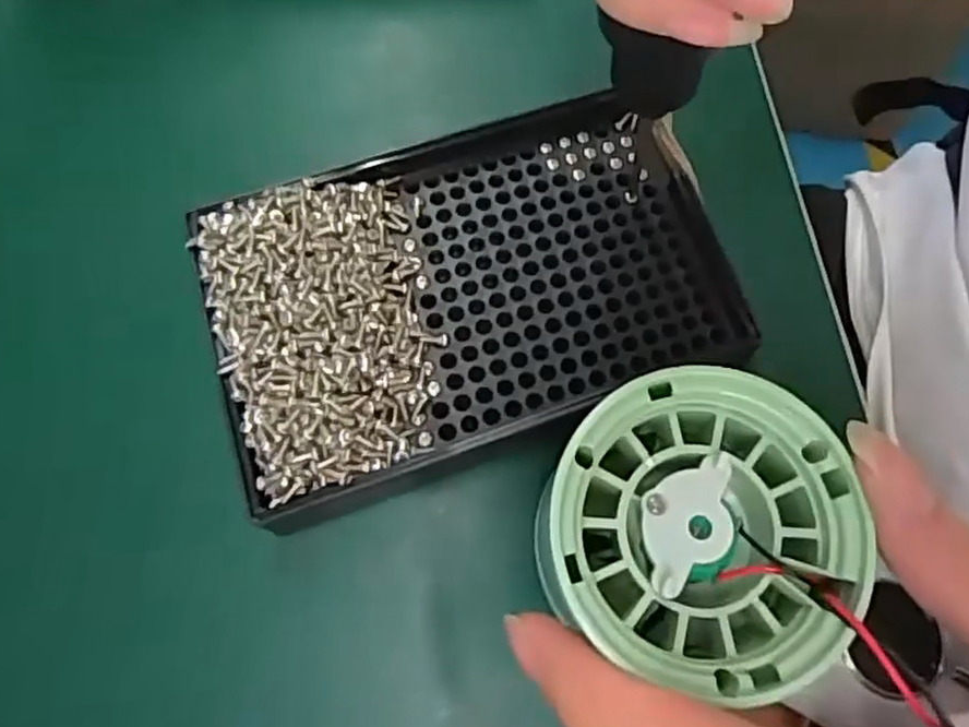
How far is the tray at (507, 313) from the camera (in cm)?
21.0
